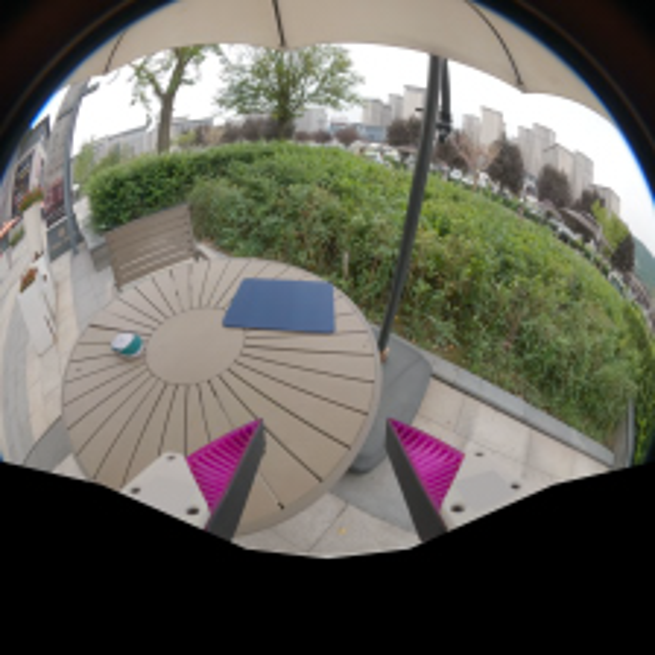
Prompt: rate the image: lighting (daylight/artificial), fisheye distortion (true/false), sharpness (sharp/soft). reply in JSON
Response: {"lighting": "daylight", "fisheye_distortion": true, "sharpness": "soft"}

Prompt: Please compute the straight-line distance between the round slatted wooden table seen at (206, 381) and the dark blue mouse mat seen at (282, 305). Use inches. Roughly is fine.
Response: 10 inches

Prompt: Report the depth value at the spot at (267, 448). Use inches. Roughly is fine.
Response: 13 inches

Prompt: Range to the dark blue mouse mat seen at (282, 305) in inches? Roughly is fine.
Response: 24 inches

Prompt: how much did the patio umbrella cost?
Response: can't tell from a photo

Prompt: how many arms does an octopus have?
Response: eight

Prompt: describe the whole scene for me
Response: An outdoor patio with a round slatted table under a pale umbrella, with a flat blue rectangular item and a small white and teal object on top. A gripper with two magenta ribbed fingers reaches in from the bottom. Behind the table are green hedges, trees and a row of tall buildings under a pale sky.

Prompt: What's the camera's distance to the round slatted wooden table seen at (206, 381) in inches? Roughly is fine.
Response: 16 inches

